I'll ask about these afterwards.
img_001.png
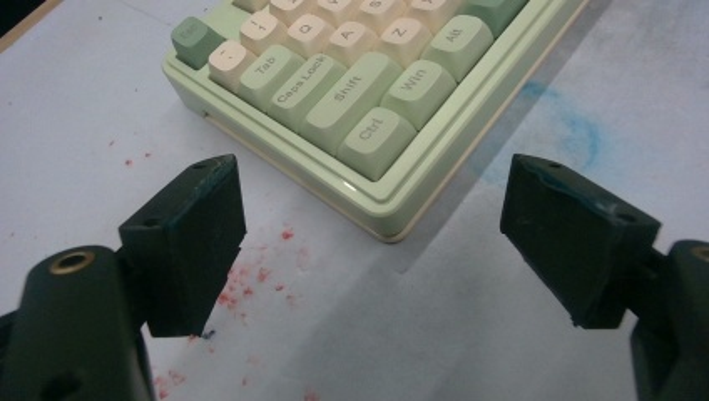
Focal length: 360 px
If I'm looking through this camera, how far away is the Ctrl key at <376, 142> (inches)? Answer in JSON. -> {"result_in": 4.5}
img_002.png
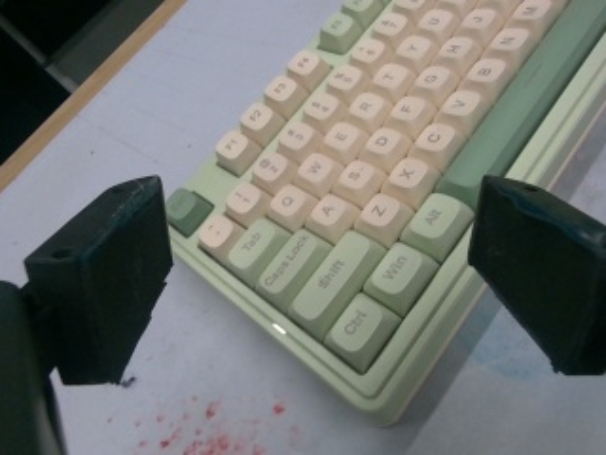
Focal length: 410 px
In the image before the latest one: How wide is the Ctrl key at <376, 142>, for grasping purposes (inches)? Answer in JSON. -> {"result_in": 0.9}
